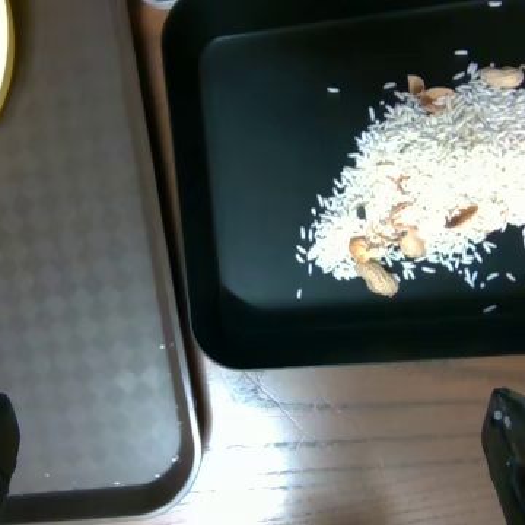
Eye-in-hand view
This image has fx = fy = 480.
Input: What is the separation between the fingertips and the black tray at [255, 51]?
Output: 22.2 centimeters
